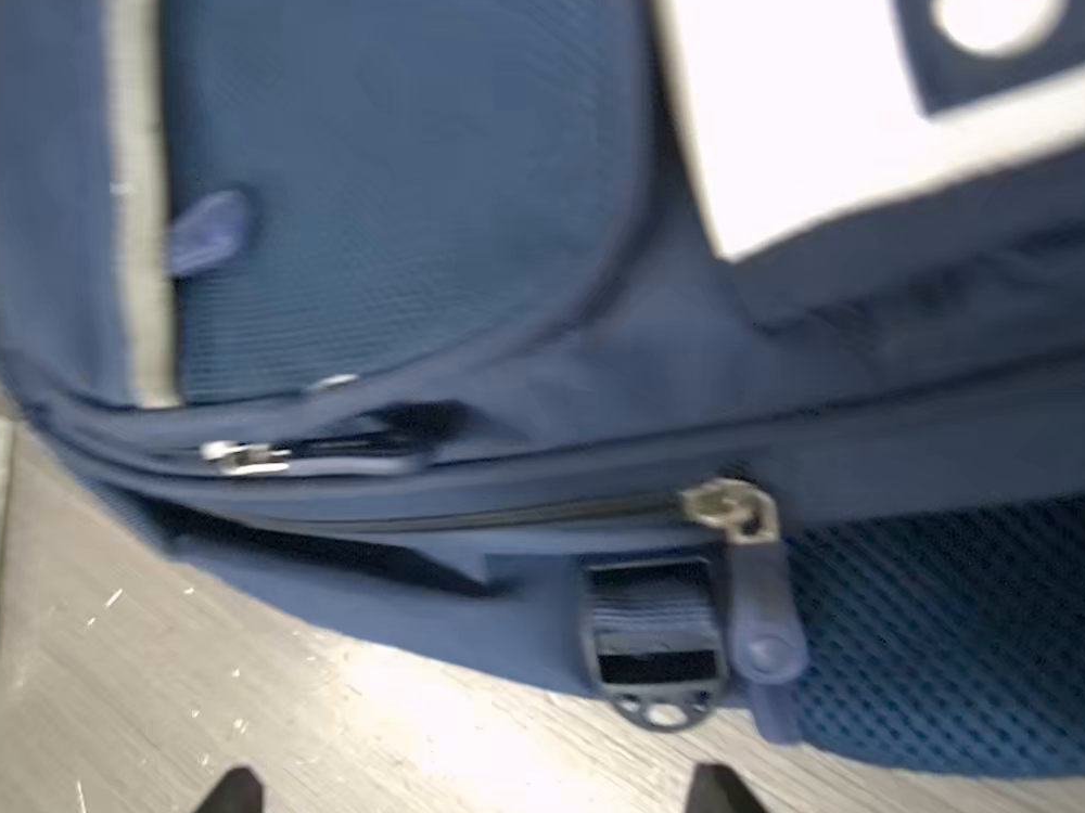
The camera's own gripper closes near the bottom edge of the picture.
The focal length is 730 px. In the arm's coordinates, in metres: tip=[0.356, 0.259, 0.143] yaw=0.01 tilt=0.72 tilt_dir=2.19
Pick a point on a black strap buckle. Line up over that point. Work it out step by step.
Black strap buckle: pixel (652, 641)
Spot straight below the gripper: (620, 664)
Offset right in the image ≈ 0.007 m
Offset up in the image ≈ 0.006 m
Image right, in the arm's axes = (cos(yaw), sin(yaw)) = (cos(0.01), sin(0.01)) = (1.000, 0.010)
Image up, in the arm's axes = (-sin(yaw), cos(yaw)) = (-0.010, 1.000)
Move = offset right * image right + offset up * image up = 0.007 * (1.000, 0.010) + 0.006 * (-0.010, 1.000) = (0.007, 0.006) m
New position = tip + move = (0.356, 0.259) + (0.007, 0.006) = (0.363, 0.265) m
Length of the move = sqrt(0.007^2 + 0.006^2) = 0.009 m
Lined up to begin with (within 0.02 m)? 0.009 < 0.02, so yes
